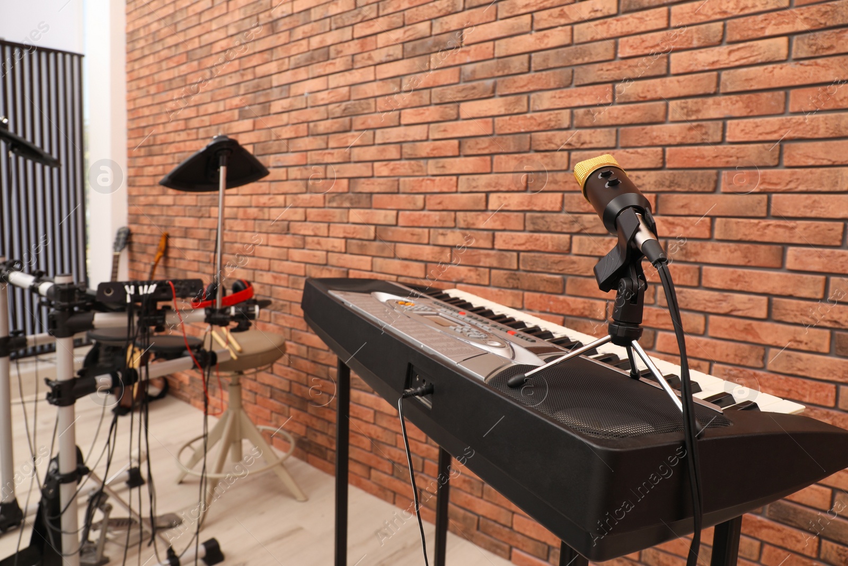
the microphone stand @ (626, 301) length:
0.2 m.
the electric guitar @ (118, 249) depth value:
3.0 m.
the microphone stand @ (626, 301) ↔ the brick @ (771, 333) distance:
0.8 m.
